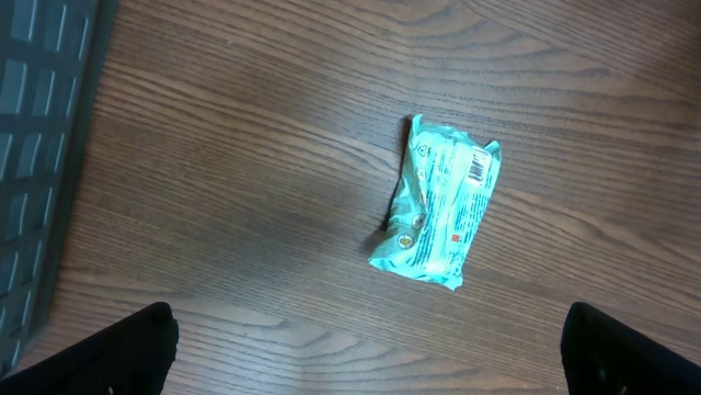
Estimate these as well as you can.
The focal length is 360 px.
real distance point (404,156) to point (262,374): 8.8 in
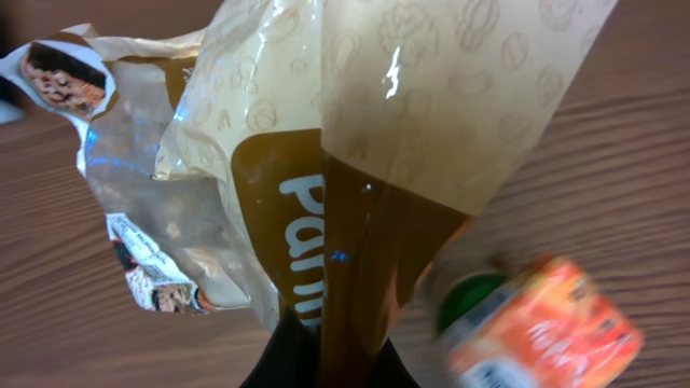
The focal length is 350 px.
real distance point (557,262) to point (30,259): 16.6 in
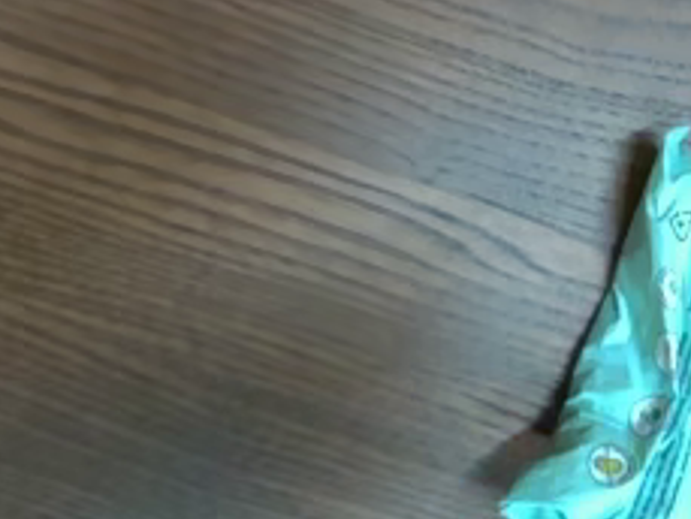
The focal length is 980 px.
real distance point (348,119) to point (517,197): 2.1 in
